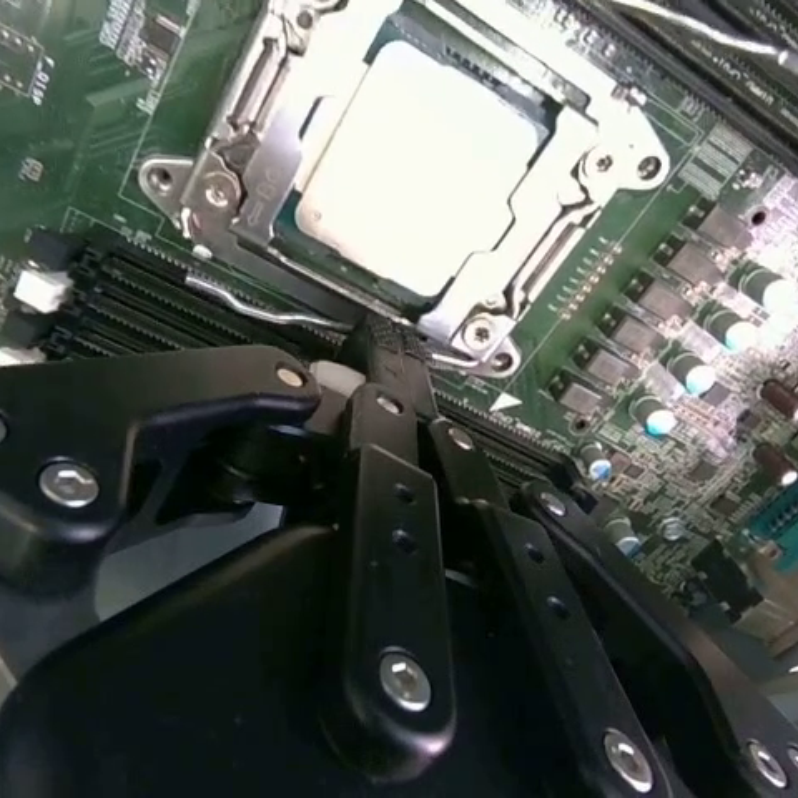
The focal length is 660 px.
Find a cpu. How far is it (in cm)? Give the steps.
Pixel: (426, 158)
Edges: (358, 265), (473, 80)
Size in pixels = √((473 - 358)² + (265 - 80)²) = 218 px
Real size ≈ 4.4 cm
Depth = focal length × real size / size in pixels = 660 × 4.4 / 218 = 13.3 cm
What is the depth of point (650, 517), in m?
0.20
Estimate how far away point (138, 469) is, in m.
0.09
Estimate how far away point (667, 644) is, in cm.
9.3
